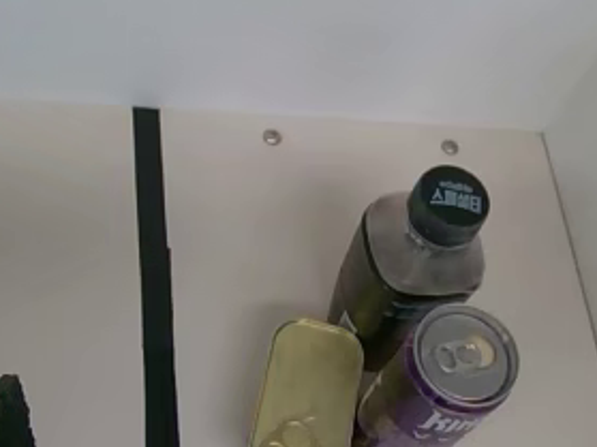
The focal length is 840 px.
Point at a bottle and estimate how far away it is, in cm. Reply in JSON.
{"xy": [414, 259], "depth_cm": 44.7}
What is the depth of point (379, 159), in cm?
63.4
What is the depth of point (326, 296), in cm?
57.4
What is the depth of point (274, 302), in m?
0.56
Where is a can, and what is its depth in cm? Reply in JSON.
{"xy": [452, 371], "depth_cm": 40.0}
